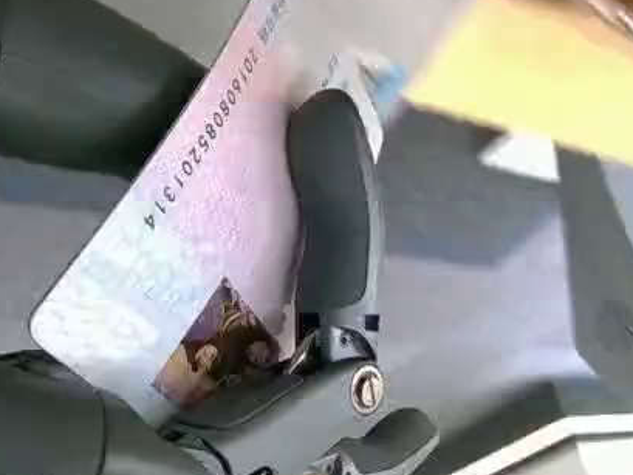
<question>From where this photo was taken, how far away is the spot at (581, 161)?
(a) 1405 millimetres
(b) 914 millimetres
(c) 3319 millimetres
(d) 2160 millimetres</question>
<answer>(a)</answer>
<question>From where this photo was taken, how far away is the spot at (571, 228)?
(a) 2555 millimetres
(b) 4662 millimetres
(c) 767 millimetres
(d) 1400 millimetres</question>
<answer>(d)</answer>
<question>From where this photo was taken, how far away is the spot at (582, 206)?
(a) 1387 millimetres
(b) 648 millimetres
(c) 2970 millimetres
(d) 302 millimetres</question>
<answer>(a)</answer>
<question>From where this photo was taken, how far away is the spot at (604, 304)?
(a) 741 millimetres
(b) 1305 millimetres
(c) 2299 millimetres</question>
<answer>(b)</answer>
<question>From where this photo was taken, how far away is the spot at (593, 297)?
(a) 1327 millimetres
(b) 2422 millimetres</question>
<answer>(a)</answer>
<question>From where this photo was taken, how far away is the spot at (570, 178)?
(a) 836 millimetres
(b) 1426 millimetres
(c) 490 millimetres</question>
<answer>(b)</answer>
